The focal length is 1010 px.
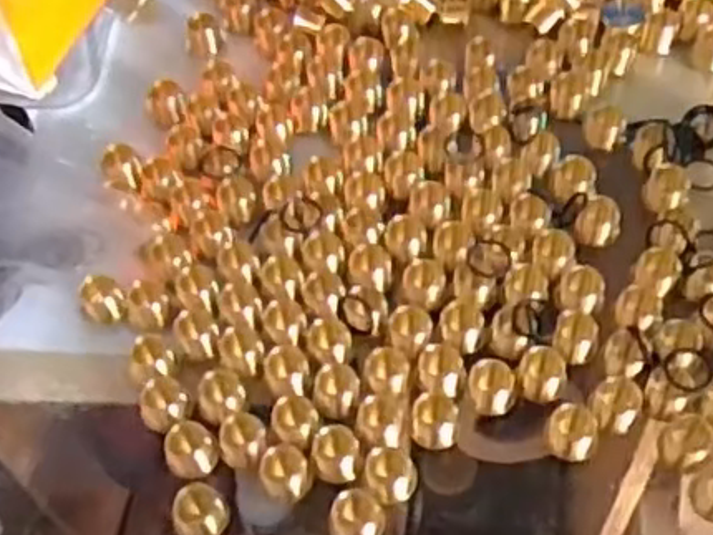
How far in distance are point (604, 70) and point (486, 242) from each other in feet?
0.415

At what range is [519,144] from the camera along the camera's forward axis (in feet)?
1.565

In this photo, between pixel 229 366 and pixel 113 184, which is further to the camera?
pixel 113 184

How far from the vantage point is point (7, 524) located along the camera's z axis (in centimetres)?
89.3

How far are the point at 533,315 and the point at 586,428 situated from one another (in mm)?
54

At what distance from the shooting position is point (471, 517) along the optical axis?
818mm

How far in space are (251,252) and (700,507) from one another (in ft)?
0.704

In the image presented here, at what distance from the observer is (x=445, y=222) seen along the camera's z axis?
1.508ft

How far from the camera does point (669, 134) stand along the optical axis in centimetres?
46.9

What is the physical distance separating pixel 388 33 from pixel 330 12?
0.032 meters

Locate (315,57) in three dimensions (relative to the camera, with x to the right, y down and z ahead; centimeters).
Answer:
(-2.1, -10.9, 52.0)

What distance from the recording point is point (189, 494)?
0.391 m

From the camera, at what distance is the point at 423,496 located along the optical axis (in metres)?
0.811

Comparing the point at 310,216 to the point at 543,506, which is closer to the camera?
the point at 310,216

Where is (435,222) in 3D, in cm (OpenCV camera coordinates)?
(3.6, -2.0, 46.0)

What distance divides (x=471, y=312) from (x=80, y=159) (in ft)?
0.763

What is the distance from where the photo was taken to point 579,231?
0.457m

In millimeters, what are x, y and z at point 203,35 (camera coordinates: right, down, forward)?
(-82, -124, 538)

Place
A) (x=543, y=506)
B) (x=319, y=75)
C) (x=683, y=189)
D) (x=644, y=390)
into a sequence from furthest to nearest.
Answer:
(x=543, y=506)
(x=319, y=75)
(x=683, y=189)
(x=644, y=390)

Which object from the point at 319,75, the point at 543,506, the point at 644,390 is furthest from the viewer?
the point at 543,506

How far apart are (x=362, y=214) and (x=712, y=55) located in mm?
203

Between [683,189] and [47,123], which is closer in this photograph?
[683,189]

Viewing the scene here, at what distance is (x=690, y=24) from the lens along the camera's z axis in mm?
515
